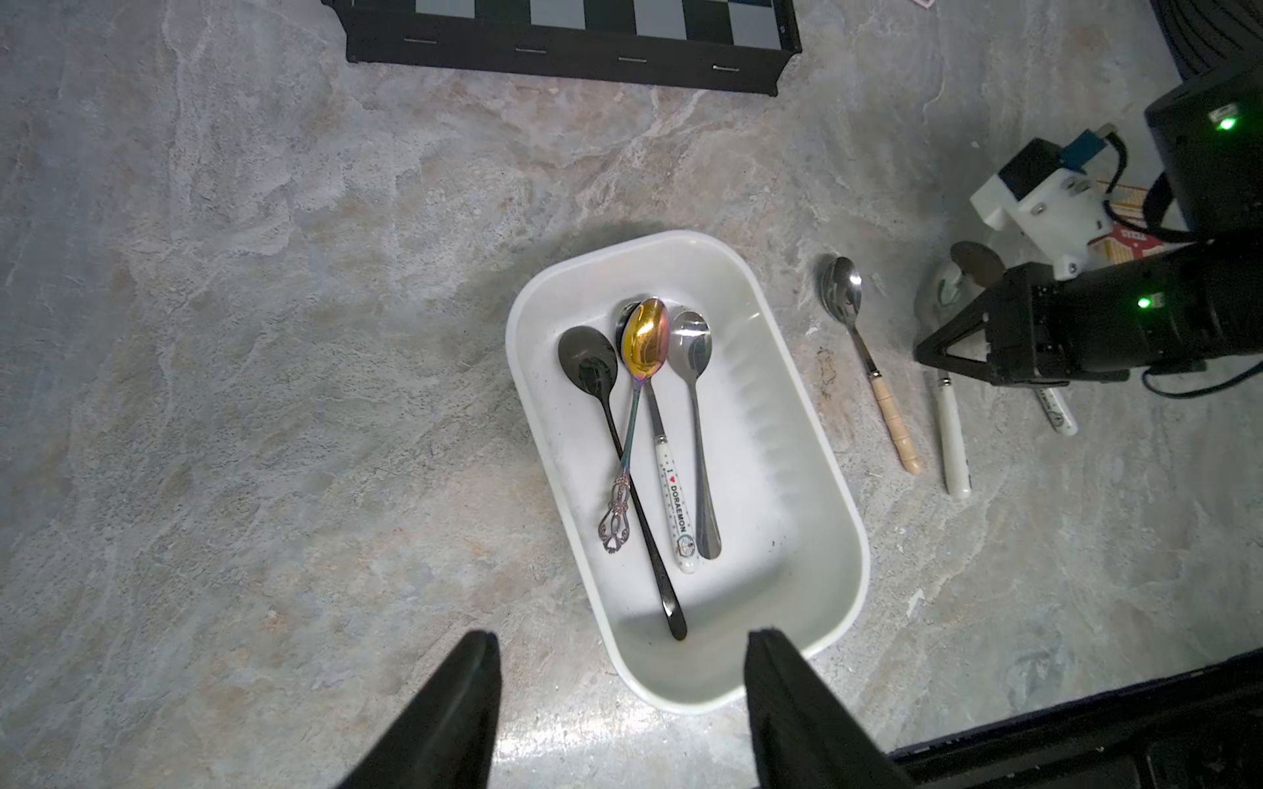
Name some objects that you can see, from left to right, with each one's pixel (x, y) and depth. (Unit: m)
black spoon: [587, 357], 0.309 m
gold spoon: [645, 338], 0.307 m
silver spoon: [683, 541], 0.298 m
silver spoon: [690, 352], 0.321 m
checkered black box: [744, 45], 0.359 m
white plastic tray: [794, 560], 0.309 m
silver spoon: [841, 282], 0.359 m
silver spoon: [944, 284], 0.390 m

